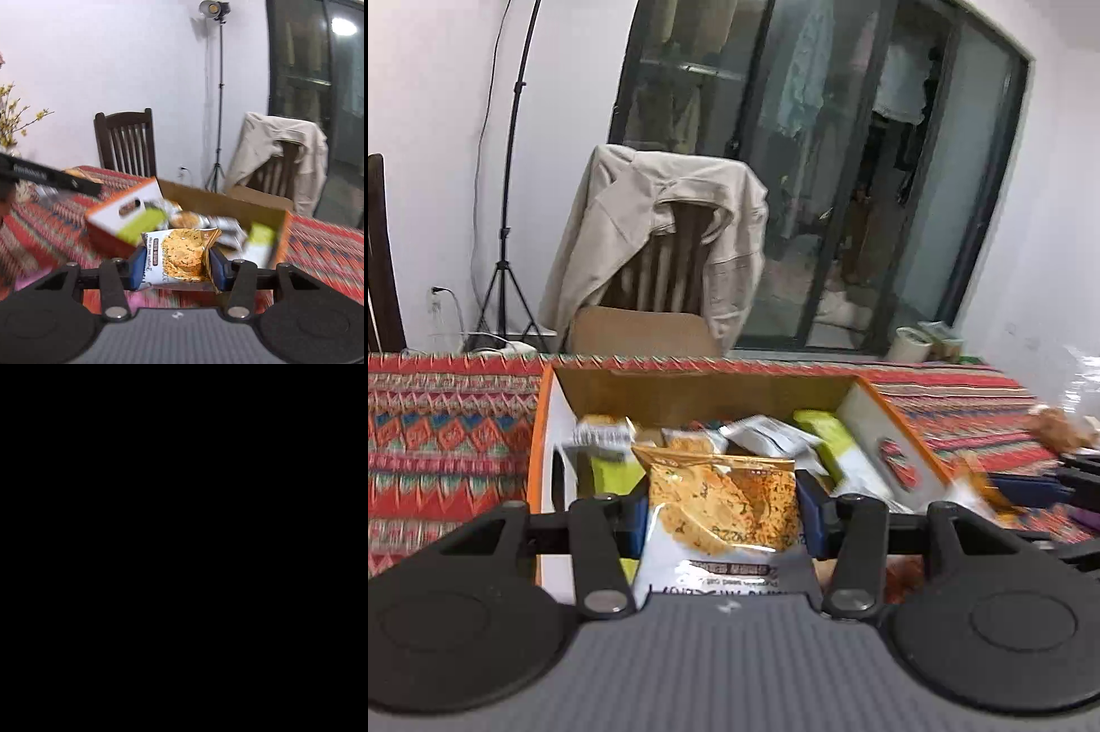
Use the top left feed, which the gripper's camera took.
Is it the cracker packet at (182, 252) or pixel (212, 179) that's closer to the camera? the cracker packet at (182, 252)
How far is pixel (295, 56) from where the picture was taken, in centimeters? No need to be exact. 141 centimeters
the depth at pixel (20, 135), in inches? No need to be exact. 23 inches
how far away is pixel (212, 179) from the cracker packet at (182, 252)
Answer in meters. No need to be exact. 1.77 meters
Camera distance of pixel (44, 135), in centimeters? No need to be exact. 68 centimeters
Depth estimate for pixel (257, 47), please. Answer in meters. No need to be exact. 1.41 meters
